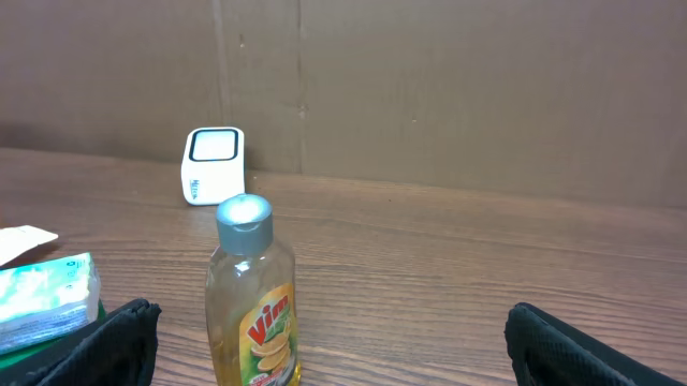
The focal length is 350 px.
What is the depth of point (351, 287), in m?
0.375
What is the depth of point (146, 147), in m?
0.693
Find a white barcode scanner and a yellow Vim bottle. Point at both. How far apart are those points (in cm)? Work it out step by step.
White barcode scanner: pixel (215, 164), depth ≈ 51.7 cm
Yellow Vim bottle: pixel (252, 300), depth ≈ 19.9 cm
Difference across the image ≈ 17.0 cm
Depth difference = 51.7 - 19.9 = 31.8 cm
Distance = sqrt(difference across the image^2 + depth difference^2) = sqrt(17.0^2 + 31.8^2) = 36.1 cm
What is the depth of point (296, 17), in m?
0.544
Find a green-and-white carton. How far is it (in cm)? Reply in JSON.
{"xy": [44, 300], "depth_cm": 19.8}
